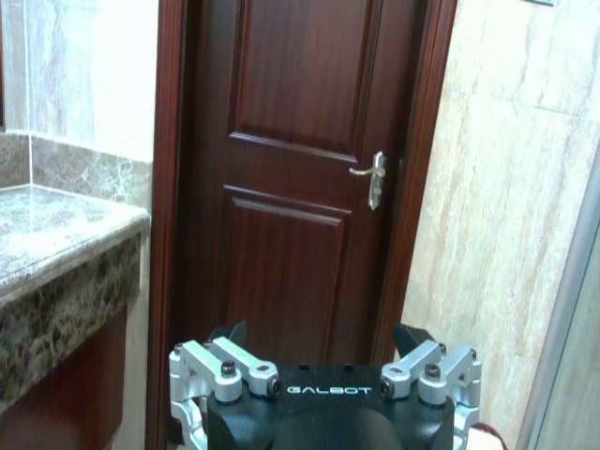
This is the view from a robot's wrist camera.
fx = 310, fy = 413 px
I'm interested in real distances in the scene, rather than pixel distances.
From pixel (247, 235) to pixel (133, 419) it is 23.3 in.
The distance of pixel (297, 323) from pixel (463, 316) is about 20.9 in.
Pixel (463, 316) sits 36.9 in from the camera.
